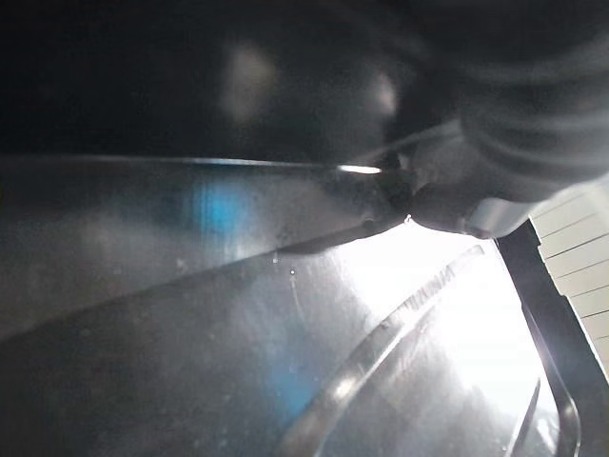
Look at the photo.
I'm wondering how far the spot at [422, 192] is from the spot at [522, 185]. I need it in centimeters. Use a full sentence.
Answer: The straight-line distance between the spot at [522, 185] and the spot at [422, 192] is 3.5 cm.
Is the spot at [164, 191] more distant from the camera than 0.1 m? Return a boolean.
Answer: false
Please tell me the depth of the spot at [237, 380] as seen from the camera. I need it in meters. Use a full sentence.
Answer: In this image, the depth of the spot at [237, 380] is roughly 0.062 m.
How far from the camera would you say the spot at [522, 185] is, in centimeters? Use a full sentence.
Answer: The spot at [522, 185] sits 7.5 cm from the camera.
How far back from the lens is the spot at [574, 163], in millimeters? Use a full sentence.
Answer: The distance from the camera to the spot at [574, 163] is 61 mm.
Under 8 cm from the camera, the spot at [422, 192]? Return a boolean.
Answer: false
